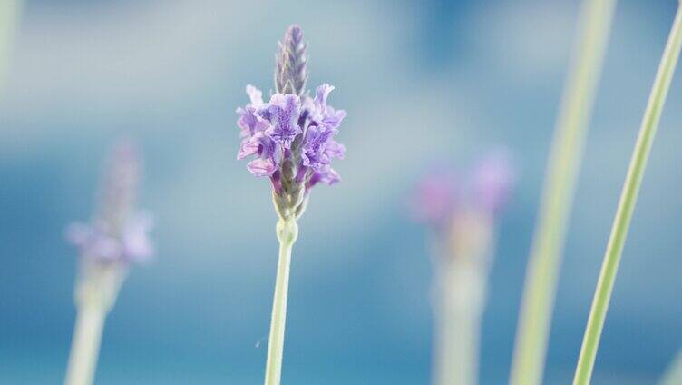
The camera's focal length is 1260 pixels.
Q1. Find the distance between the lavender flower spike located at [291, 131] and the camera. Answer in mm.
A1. ~249 mm.

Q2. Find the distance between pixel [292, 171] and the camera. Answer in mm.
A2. ~252 mm.

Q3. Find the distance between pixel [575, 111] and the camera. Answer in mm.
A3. ~264 mm.

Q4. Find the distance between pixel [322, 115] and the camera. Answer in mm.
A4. ~254 mm.

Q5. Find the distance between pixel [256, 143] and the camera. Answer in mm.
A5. ~254 mm.

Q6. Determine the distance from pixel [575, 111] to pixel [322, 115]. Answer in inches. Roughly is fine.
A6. ~2 in.

